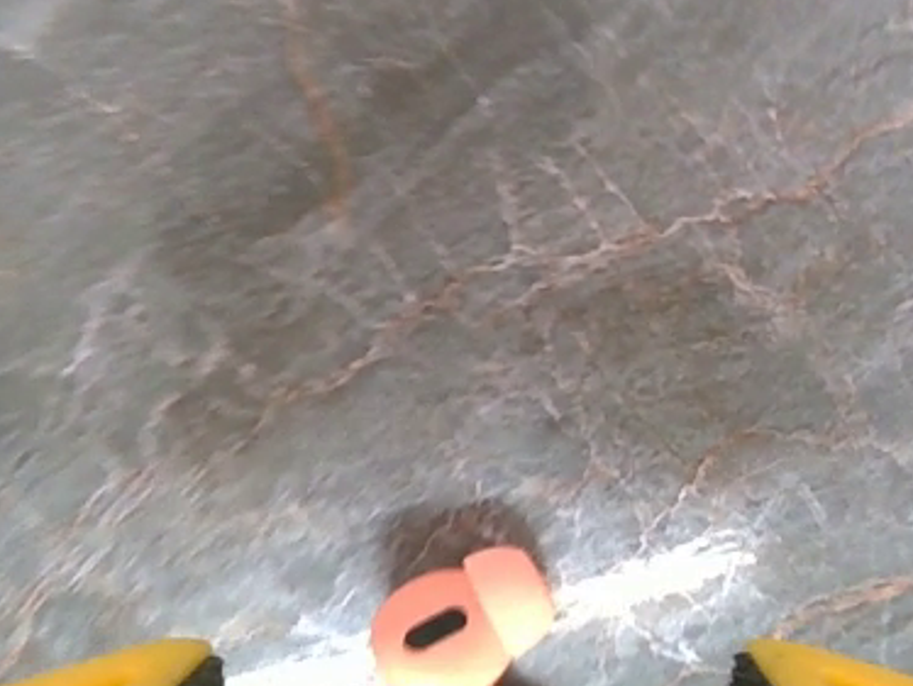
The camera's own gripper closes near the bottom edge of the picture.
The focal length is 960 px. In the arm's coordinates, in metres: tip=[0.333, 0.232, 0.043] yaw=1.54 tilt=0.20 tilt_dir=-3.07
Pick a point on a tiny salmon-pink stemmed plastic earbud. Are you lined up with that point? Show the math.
Tiny salmon-pink stemmed plastic earbud: pixel (455, 626)
Where the gripper would land: (479, 590)
Error right in the image ~ -0.003 m
Error up in the image ~ -0.003 m
Image right, in the arm's axes = (cos(yaw), sin(yaw)) = (cos(1.54), sin(1.54)) = (0.031, 1.000)
Image up, in the arm's axes = (-sin(yaw), cos(yaw)) = (-1.000, 0.031)
Move = error right * image right + error up * image up = -0.003 * (0.031, 1.000) + (-0.003) * (-1.000, 0.031) = (0.003, -0.003) m
Goal = tip + move = (0.333, 0.232) + (0.003, -0.003) = (0.336, 0.229) m
Length of the move = sqrt(0.003**2 + (-0.003)**2) = 0.004 m
Lined up (within 0.02 m)? 0.004 < 0.02, so yes
